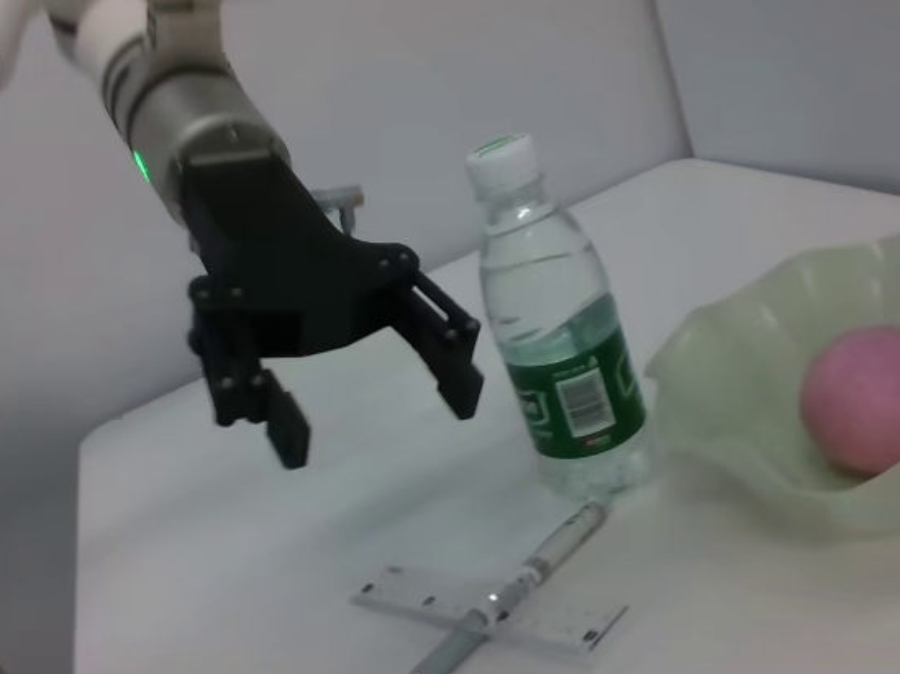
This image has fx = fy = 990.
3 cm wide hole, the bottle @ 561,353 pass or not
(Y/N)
N

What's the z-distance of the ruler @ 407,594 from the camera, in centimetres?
47.1

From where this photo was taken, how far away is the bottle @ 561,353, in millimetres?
450

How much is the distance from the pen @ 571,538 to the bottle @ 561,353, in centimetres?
8.6

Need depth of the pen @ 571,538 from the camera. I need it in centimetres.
45.8

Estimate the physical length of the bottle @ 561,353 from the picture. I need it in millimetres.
181

